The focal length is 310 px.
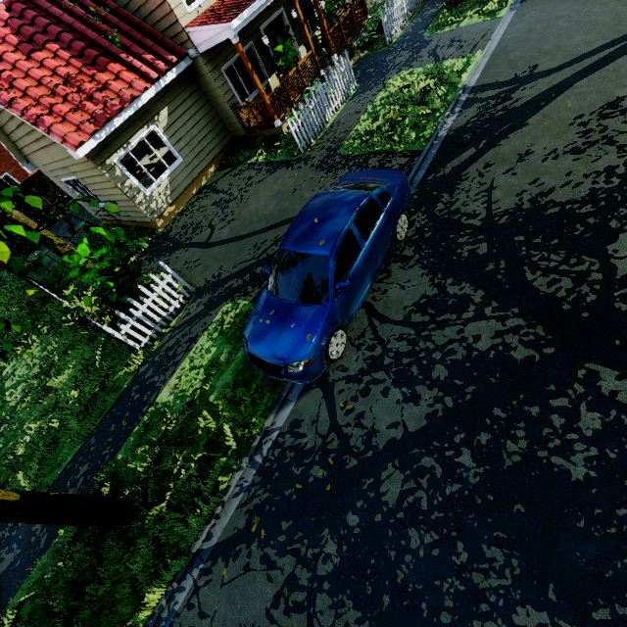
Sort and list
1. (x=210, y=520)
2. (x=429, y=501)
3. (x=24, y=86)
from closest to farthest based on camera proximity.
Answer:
(x=429, y=501) < (x=210, y=520) < (x=24, y=86)

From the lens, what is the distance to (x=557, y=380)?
12.7 ft

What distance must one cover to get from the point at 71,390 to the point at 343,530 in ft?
26.2

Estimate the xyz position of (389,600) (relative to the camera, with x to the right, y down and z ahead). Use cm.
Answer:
(82, 310, 340)

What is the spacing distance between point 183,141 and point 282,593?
13306mm

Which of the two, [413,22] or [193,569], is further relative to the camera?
[413,22]

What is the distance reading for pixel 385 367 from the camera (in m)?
4.95

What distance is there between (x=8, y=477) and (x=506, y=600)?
1005 centimetres

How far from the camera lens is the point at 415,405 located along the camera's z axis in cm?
443

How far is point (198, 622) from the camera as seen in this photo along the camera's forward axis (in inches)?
160

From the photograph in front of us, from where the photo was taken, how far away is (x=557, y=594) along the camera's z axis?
2.92 m

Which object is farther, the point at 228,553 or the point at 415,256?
the point at 415,256

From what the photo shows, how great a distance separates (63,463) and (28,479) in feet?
3.38

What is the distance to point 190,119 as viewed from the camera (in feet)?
38.3

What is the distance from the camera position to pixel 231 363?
251 inches

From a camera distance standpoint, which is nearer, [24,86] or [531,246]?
[531,246]

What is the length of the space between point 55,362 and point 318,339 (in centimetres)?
864

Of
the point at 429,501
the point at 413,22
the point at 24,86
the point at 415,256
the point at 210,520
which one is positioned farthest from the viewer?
the point at 413,22

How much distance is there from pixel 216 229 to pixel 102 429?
6.16 metres

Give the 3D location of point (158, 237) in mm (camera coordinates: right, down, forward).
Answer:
(-5599, -2738, 11305)

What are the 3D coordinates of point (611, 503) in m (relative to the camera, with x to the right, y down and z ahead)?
(2.95, 1.87, 3.10)

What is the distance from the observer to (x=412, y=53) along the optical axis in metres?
11.2

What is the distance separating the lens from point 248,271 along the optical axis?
788 cm
